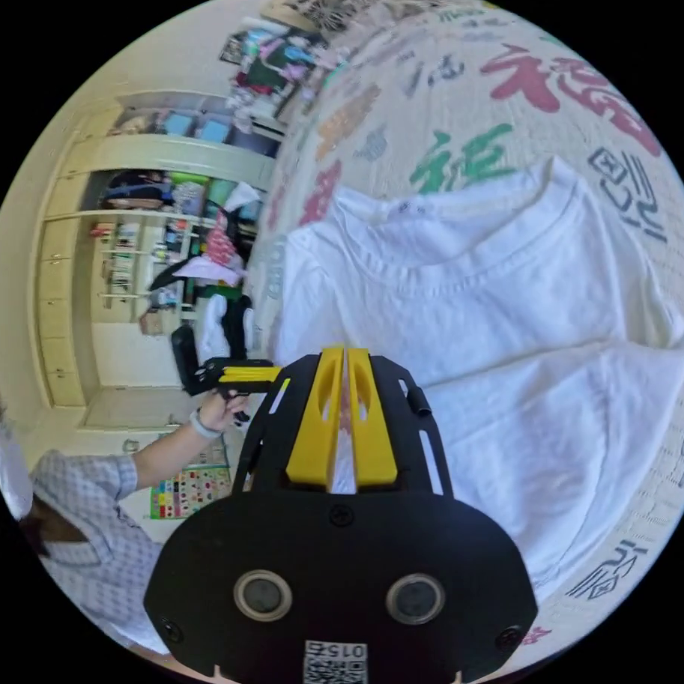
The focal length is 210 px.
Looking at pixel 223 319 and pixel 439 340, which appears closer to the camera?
pixel 439 340

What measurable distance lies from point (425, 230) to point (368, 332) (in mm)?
106

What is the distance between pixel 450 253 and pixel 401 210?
0.073 metres

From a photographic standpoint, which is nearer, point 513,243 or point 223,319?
point 513,243

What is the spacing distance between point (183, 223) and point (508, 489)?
265.4 cm

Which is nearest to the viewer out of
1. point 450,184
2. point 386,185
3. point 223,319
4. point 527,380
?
point 527,380

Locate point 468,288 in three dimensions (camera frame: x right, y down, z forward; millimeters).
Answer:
(86, -37, 127)

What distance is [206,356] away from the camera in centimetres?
54.1

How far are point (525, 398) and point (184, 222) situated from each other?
2.613 metres

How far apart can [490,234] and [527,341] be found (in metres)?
0.073

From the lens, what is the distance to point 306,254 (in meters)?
0.319

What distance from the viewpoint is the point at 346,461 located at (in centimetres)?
22.2

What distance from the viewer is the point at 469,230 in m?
0.124

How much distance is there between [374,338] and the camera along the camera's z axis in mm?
199

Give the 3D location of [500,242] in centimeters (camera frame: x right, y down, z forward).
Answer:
(10.2, -6.6, 10.6)

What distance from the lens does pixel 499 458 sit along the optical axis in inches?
3.88

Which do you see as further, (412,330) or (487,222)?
(412,330)

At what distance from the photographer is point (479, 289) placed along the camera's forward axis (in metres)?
0.120

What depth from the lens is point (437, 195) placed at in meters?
0.142

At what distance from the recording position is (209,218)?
173.7 cm

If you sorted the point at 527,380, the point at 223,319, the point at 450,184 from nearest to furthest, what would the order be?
the point at 527,380, the point at 450,184, the point at 223,319

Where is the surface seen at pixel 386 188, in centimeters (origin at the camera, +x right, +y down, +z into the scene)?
(4.7, -16.3, 18.9)

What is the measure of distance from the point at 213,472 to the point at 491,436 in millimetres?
2167
